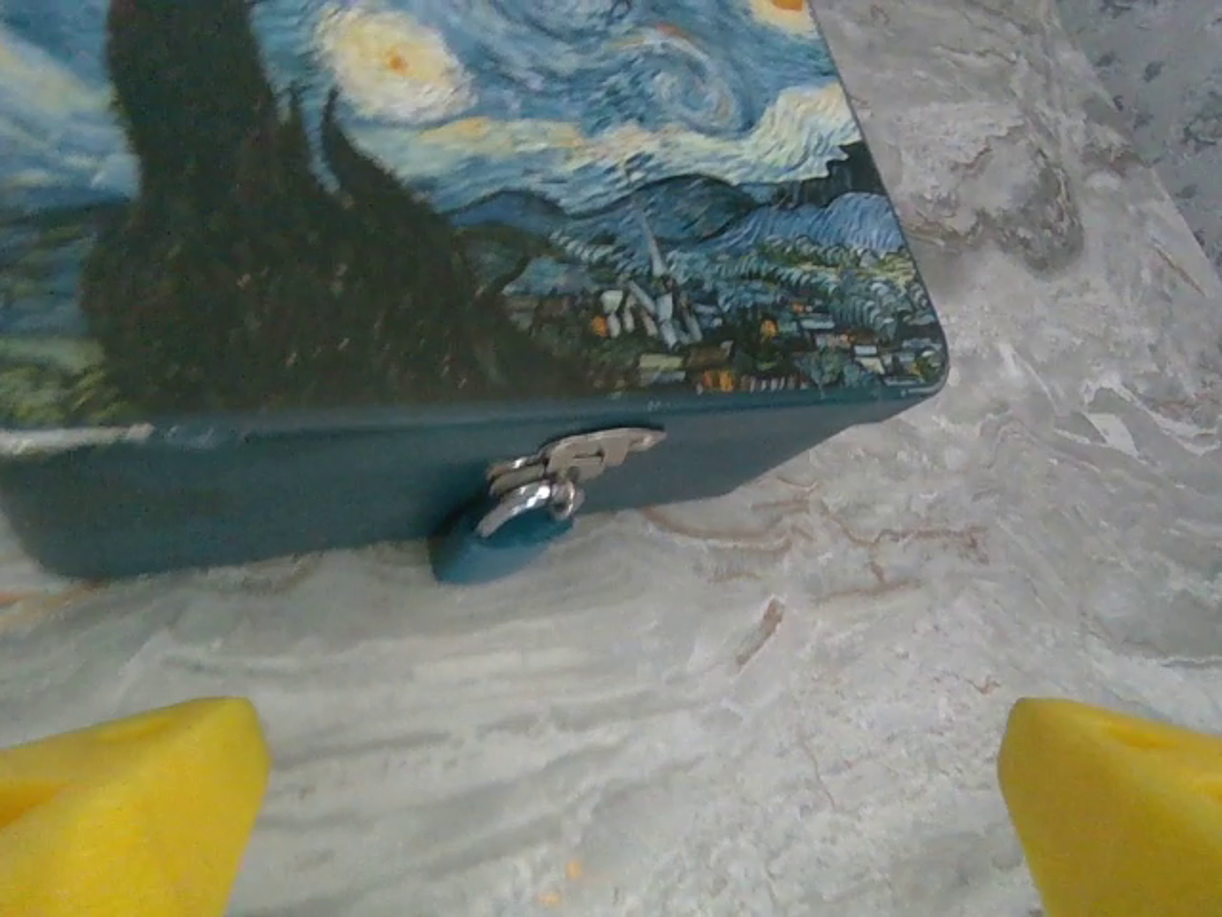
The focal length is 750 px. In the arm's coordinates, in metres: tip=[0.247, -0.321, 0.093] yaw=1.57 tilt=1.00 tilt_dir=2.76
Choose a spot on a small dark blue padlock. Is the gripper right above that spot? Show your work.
Small dark blue padlock: pixel (503, 533)
Spot straight below the gripper: (445, 772)
Error right in the image ≈ -0.002 m
Error up in the image ≈ 0.042 m
Image right, in the arm's axes = (cos(yaw), sin(yaw)) = (cos(1.57), sin(1.57)) = (0.001, 1.000)
Image up, in the arm's axes = (-sin(yaw), cos(yaw)) = (-1.000, 0.001)
Move = error right × image right + error up × image up = -0.002 × (0.001, 1.000) + 0.042 × (-1.000, 0.001) = (-0.042, -0.002) m
Target = tip + move = (0.247, -0.321) + (-0.042, -0.002) = (0.205, -0.323) m
Length of the move = √((-0.042)² + (-0.002)²) = 0.042 m
Lined up (within 0.02 m)? 0.042 ≥ 0.02, so no
